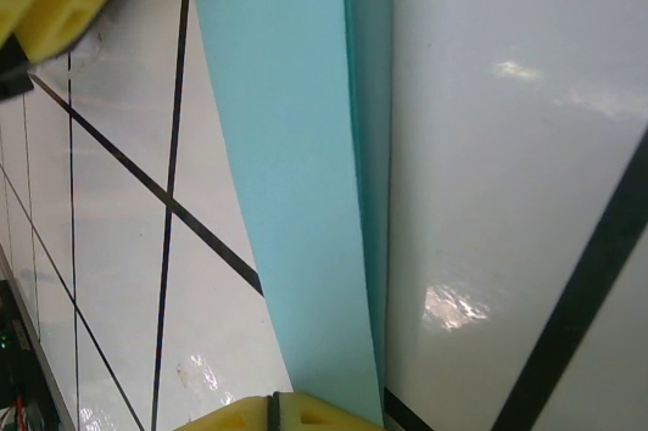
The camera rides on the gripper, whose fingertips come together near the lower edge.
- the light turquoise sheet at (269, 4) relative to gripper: Left 0 cm, then up 7 cm, then forward 2 cm.
